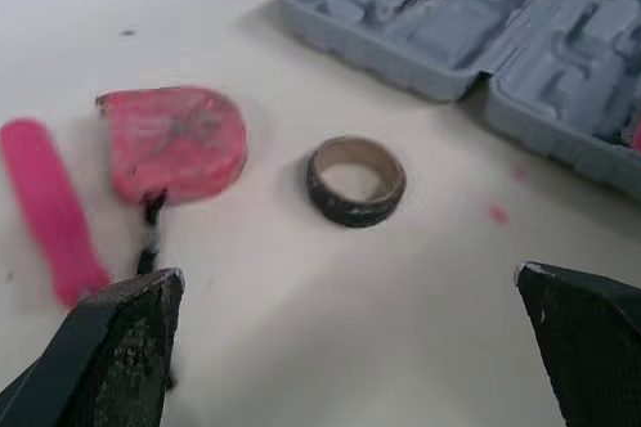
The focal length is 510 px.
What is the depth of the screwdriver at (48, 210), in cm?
17.3
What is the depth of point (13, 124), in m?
0.21
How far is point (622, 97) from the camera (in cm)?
24.6
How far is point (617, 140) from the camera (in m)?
0.23
